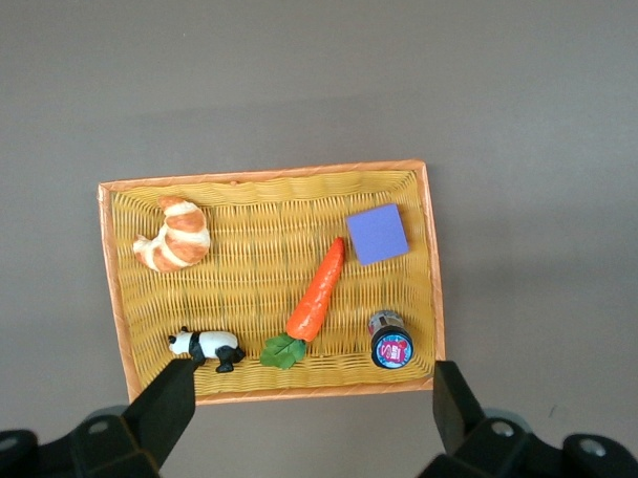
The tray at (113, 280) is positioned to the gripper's left.
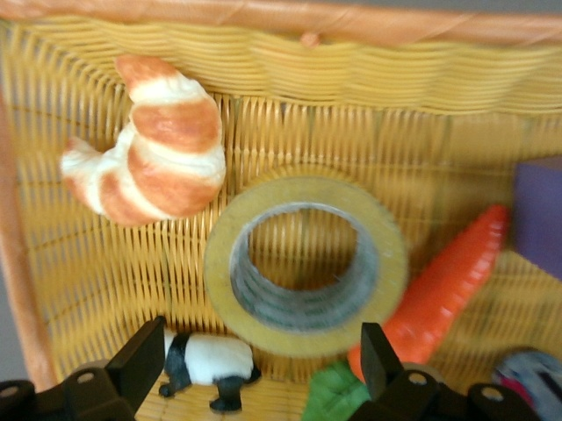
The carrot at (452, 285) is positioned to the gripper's right.
